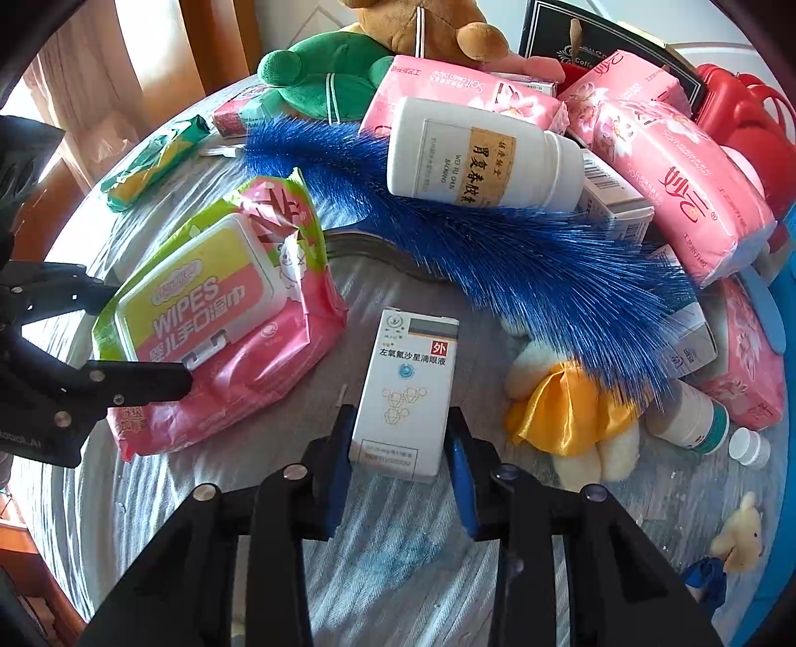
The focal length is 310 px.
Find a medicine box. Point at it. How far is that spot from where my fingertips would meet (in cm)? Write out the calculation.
Where the fingertips would meet: at (400, 421), depth ≈ 12.9 cm
Medicine box: at (402, 416), depth ≈ 10.1 cm
Ahead = object depth − fingertip depth = 10.1 − 12.9 = -2.8 cm
Right of the fingertips ≈ 0.0 cm
Down from the fingertips ≈ -1.0 cm
Straight-line distance = √(ahead² + right² + down²) = √((-2.8)² + 0.0² + (-1.0)²) = 3.0 cm
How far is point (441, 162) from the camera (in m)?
0.098
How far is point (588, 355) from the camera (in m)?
0.101
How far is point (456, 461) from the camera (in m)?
0.091
